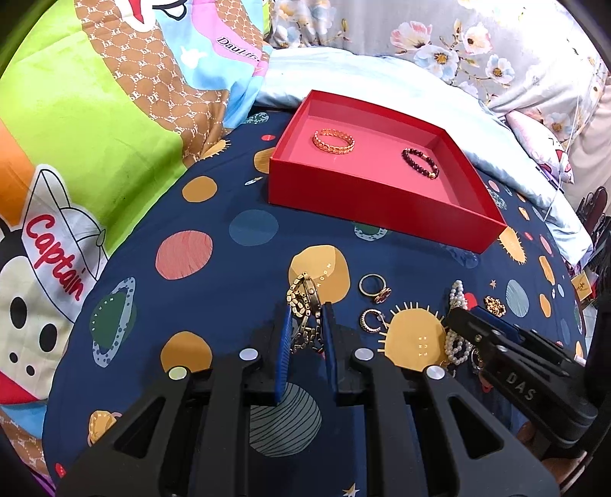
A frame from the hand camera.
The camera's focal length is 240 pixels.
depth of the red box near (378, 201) The estimated depth of the red box near (378, 201) from the camera is 18.6cm.
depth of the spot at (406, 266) The estimated depth of the spot at (406, 266) from the camera is 18.9cm.
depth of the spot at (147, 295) The estimated depth of the spot at (147, 295) from the camera is 14.2cm.
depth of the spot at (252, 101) The estimated depth of the spot at (252, 101) from the camera is 33.2cm.
